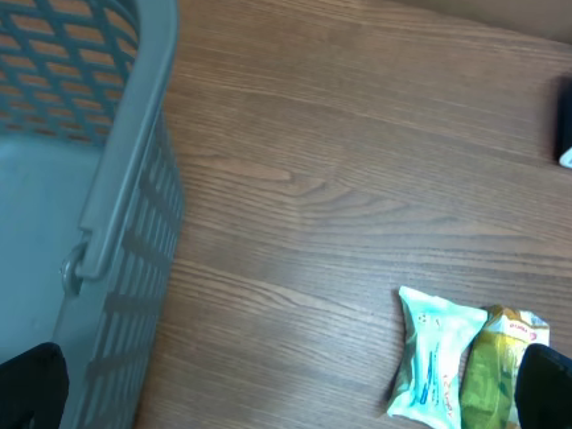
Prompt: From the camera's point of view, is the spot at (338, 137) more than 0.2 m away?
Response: Yep.

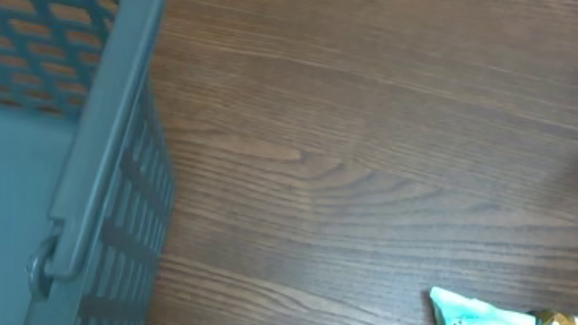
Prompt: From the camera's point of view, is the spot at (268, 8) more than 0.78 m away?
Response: Nope.

